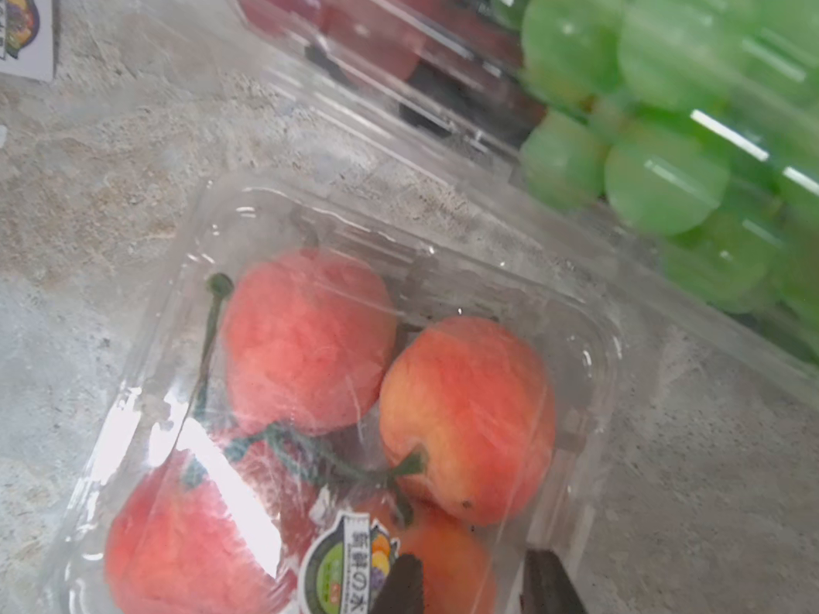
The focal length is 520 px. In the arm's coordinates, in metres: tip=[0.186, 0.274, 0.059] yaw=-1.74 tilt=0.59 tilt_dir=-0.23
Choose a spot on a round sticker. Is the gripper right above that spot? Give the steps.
Round sticker: pixel (347, 570)
Going straight down, the gripper lands at: (470, 531)
Gap right in the image: about -0.027 m
Gap up in the image: about -0.005 m
Image right, in the arm's axes = (cos(yaw), sin(yaw)) = (cos(-1.74), sin(-1.74)) = (-0.168, -0.986)
Image up, in the arm's axes = (-sin(yaw), cos(yaw)) = (0.986, -0.168)
Move = gap right * image right + gap up * image up = -0.027 * (-0.168, -0.986) + (-0.005) * (0.986, -0.168) = (0.000, 0.027) m
Goal = tip + move = (0.186, 0.274) + (0.000, 0.027) = (0.186, 0.301) m
Length of the move = sqrt(0.000^2 + 0.027^2) = 0.027 m
Lined up (within 0.02 m)? 0.027 >= 0.02, so no
